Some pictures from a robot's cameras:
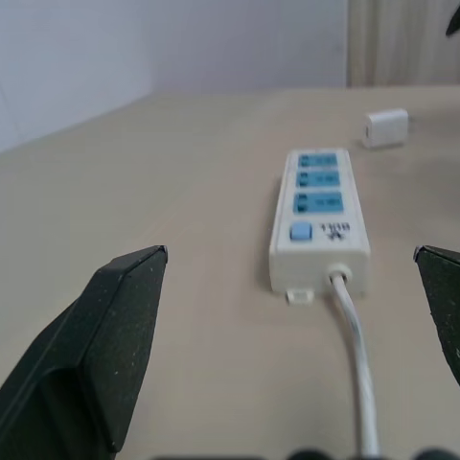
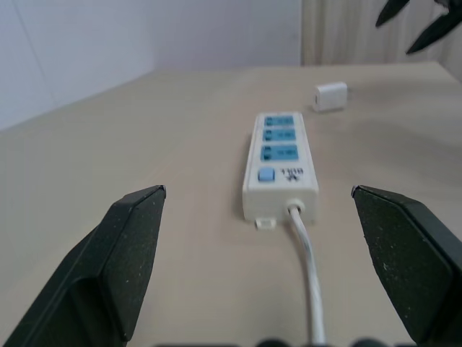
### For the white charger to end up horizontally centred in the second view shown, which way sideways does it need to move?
left

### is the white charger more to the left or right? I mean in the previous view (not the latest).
right

